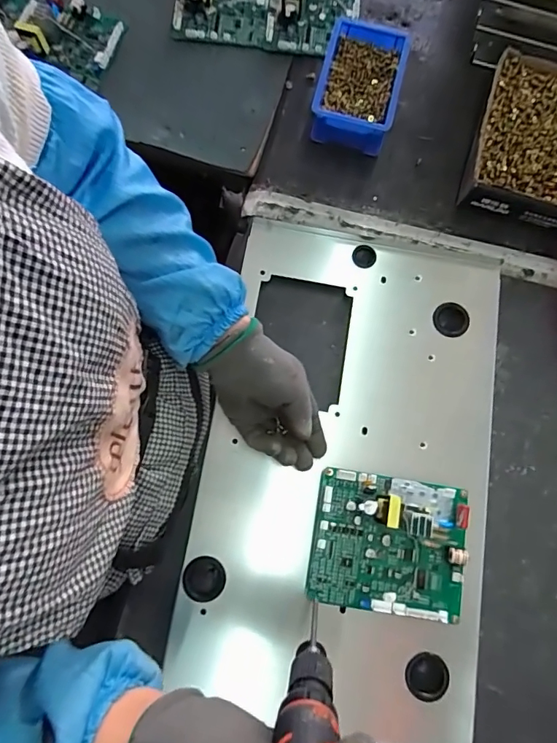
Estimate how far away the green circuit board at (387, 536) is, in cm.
43.7
